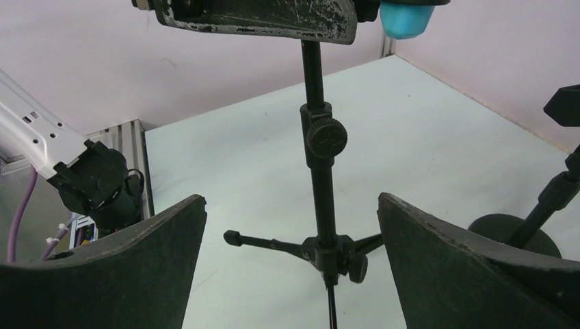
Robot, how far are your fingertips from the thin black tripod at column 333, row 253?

My estimate: 3.8 inches.

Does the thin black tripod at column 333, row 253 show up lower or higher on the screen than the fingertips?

In the picture, the thin black tripod at column 333, row 253 appears lower than the fingertips.

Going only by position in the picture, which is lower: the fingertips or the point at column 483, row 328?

In the picture, the point at column 483, row 328 appears lower than the fingertips.

